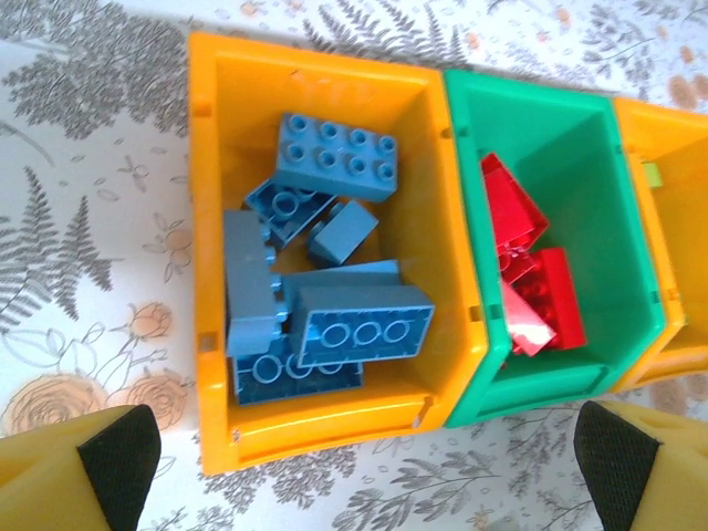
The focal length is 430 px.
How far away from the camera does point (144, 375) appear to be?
209mm

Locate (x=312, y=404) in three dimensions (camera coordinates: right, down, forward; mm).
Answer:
(-21, 64, 199)

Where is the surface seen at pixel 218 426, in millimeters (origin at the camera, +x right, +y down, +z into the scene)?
(-53, 60, 162)

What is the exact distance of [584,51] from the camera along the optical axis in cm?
38.7

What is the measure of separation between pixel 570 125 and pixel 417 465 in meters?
0.229

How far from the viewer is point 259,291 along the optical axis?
185 mm

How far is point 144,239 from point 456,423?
7.44 inches

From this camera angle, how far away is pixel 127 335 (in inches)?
8.28

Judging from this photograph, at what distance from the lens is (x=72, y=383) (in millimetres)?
198

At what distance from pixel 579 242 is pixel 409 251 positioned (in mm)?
122

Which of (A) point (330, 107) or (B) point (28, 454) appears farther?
(A) point (330, 107)

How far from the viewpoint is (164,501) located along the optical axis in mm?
202

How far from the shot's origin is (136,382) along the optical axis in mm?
208

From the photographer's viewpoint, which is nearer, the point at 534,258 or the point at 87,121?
the point at 87,121

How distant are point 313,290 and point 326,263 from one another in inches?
1.55

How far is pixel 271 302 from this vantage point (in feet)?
0.599

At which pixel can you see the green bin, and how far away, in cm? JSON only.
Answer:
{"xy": [620, 221], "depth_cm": 24.8}

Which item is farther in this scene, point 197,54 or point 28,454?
point 197,54
